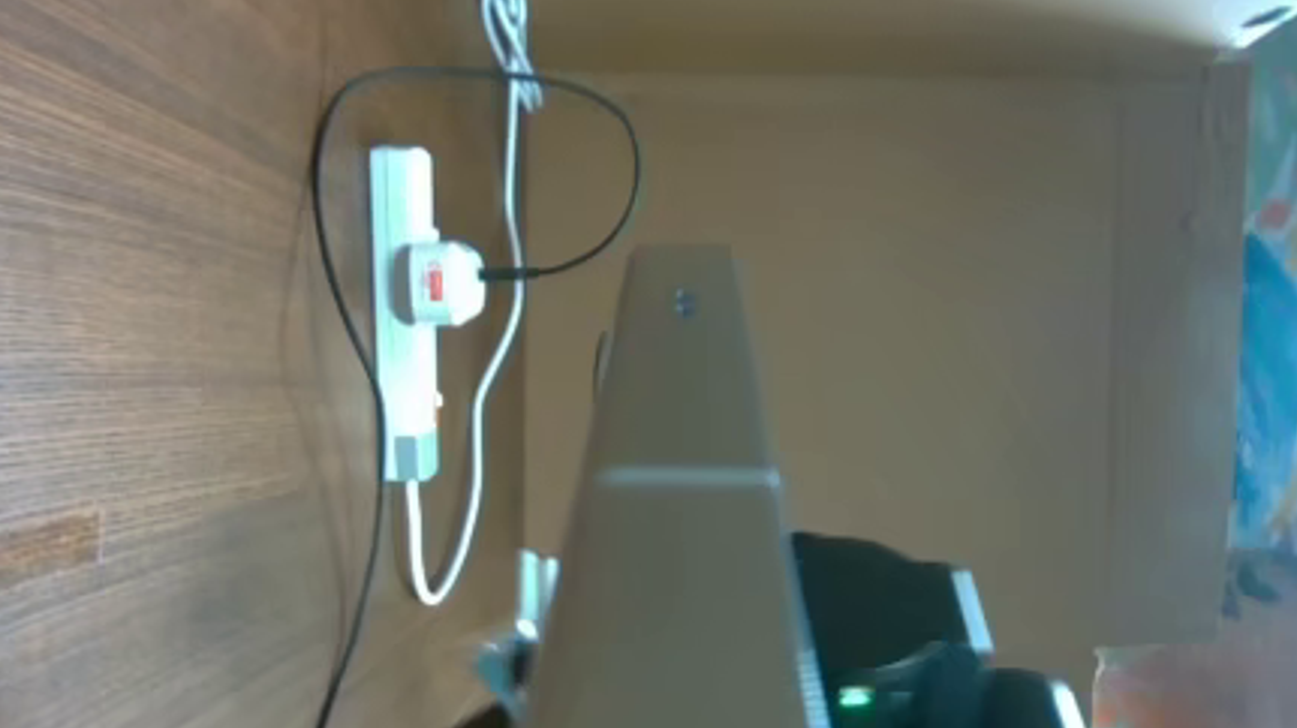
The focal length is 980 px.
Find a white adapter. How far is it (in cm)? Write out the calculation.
Pixel: (431, 287)
Edge pixels: (424, 147), (433, 475)
Size in the image = sqrt((433 - 424)^2 + (475 - 147)^2) = 328 px
Physical size ≈ 20.3 cm
Depth = focal length * physical size / size in the image = 980 * 20.3 / 328 = 60.7 cm
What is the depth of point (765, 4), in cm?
88.8
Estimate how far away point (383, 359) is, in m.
0.588
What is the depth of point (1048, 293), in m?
1.021
